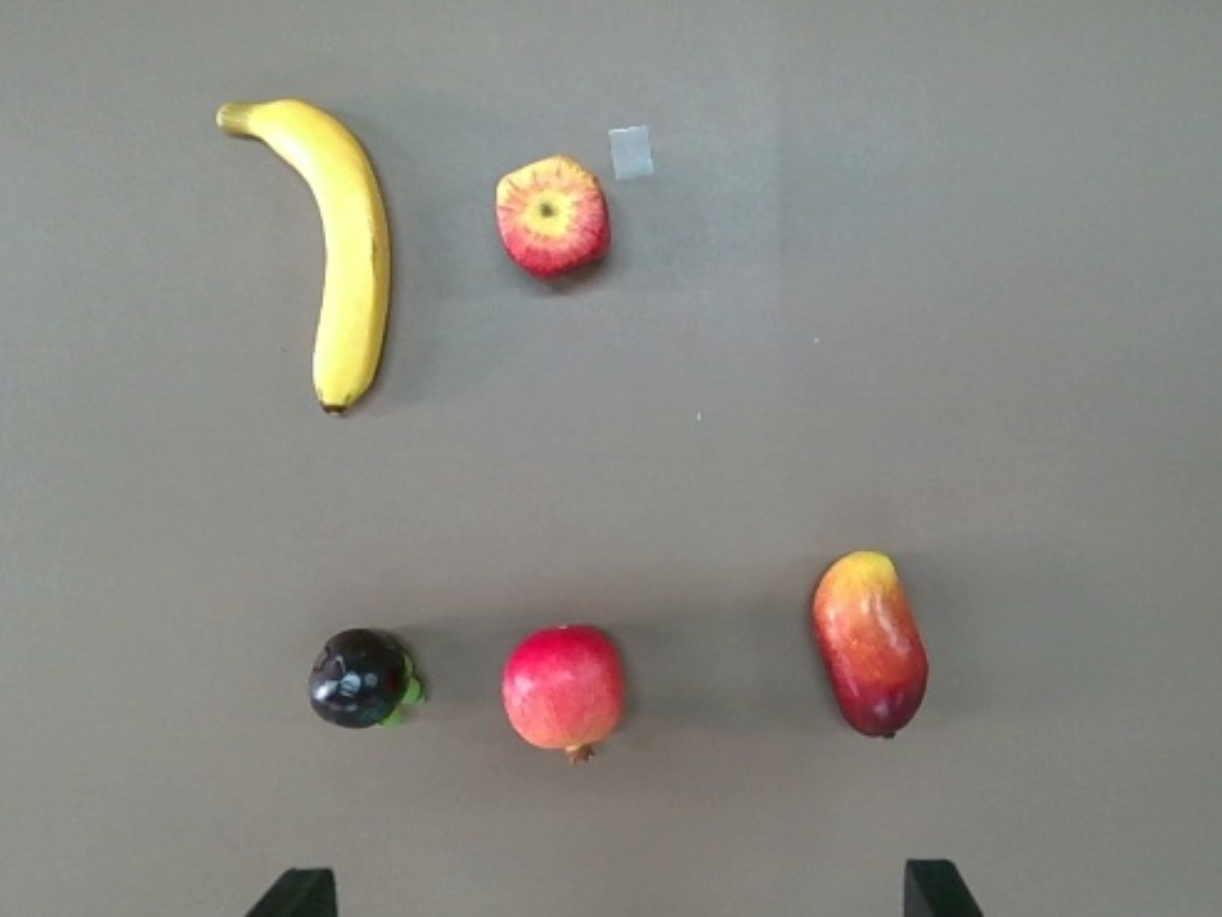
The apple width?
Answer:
I'd estimate 6.2 cm.
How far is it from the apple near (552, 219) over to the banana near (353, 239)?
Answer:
Around 12.2 cm, point to point.
